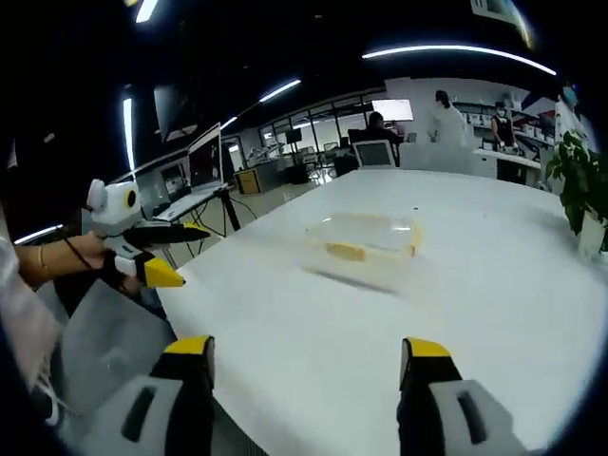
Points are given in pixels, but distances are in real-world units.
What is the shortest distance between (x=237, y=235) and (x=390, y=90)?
14.837ft

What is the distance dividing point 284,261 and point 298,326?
0.172 metres

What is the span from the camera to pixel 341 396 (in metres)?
0.150

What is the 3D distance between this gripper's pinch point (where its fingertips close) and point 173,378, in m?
0.099

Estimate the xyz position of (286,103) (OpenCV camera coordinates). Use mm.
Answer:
(-506, -3653, 4295)

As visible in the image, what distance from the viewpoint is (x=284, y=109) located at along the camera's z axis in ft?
14.413

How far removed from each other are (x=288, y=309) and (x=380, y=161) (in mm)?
1149

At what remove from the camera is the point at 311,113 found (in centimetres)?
428.2

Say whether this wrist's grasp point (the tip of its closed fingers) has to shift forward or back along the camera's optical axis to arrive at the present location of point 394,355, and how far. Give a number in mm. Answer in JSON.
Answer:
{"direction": "forward", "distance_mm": 47}

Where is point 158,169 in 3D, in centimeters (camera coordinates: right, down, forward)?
(-393.5, -194.5, 399.7)

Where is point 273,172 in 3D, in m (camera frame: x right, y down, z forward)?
(-0.775, -1.664, 4.507)

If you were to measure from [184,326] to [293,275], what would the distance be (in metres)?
0.218

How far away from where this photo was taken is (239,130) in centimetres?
468.4

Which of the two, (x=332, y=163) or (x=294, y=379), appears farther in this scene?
(x=332, y=163)

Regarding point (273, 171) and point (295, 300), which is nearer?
point (295, 300)

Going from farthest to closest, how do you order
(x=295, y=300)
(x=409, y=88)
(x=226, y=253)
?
(x=409, y=88)
(x=226, y=253)
(x=295, y=300)

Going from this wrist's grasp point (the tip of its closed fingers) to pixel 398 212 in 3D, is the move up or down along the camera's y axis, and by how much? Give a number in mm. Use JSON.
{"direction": "up", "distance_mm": 134}

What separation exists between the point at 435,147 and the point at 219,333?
3.949 ft

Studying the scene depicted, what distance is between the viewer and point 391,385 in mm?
145

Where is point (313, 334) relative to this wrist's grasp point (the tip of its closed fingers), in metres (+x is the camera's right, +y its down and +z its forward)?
(-0.001, 0.059, 0.102)

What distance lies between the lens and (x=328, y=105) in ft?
13.332

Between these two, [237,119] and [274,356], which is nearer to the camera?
[274,356]

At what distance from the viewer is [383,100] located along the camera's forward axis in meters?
2.027

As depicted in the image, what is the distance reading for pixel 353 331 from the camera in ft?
0.722

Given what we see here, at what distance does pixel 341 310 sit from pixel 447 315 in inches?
5.70

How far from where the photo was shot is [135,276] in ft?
0.530

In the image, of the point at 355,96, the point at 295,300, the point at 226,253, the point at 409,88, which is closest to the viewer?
the point at 295,300
